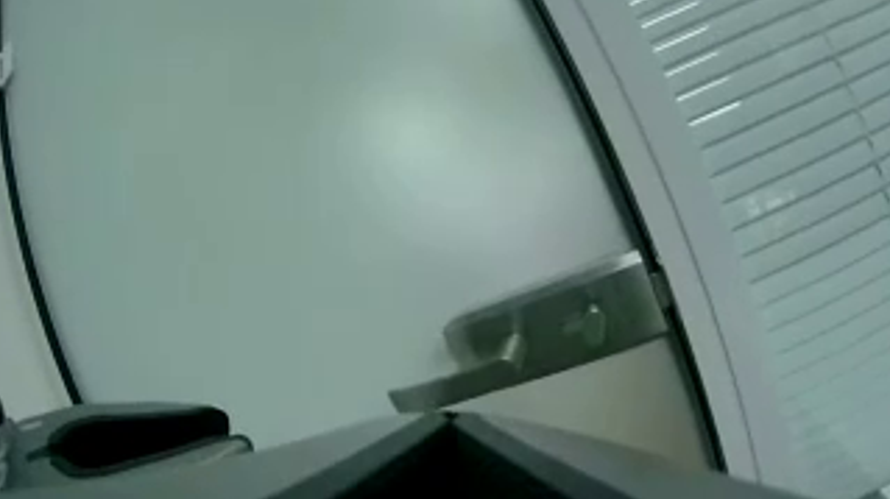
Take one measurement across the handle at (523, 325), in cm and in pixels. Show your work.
True size ≈ 6.6 cm
Opposite edges: (513, 295), (541, 377)
Apparent size = sqrt((541 - 513)^2 + (377 - 295)^2) = 87 px
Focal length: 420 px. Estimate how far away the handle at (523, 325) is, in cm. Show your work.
Distance from the camera = focal length * true size / apparent size = 420 * 6.6 / 87 = 31.9 cm
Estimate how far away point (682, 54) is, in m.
0.27
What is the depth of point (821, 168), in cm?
25.1
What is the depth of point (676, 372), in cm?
30.7
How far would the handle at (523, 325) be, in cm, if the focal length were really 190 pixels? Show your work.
Distance from the camera = focal length * true size / apparent size = 190 * 6.6 / 87 = 14.4 cm
